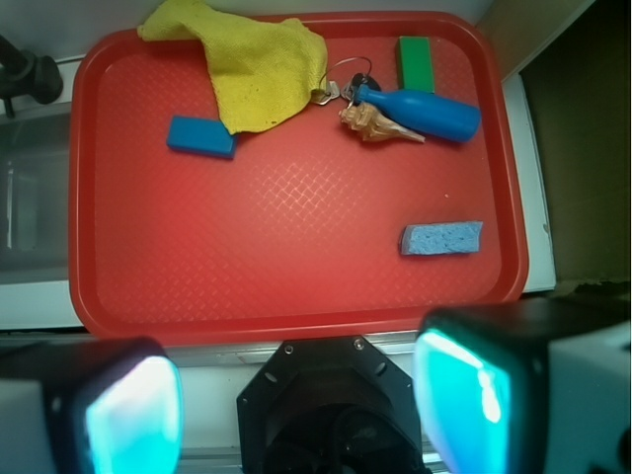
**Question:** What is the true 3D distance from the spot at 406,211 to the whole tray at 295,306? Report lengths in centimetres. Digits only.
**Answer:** 13.5

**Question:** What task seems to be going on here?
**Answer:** A gripper seems to be positioned to pick up or sort small objects on a tray.

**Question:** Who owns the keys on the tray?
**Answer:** The photo can't tell me that.

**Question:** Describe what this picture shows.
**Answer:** A red tray seen from above holds a yellow cloth, a blue bottle, a seashell, some keys, a blue block, a green block and a light blue sponge, with parts of a gripper at the bottom edge.

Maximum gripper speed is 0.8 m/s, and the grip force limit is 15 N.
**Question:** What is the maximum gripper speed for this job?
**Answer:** 0.8 m/s

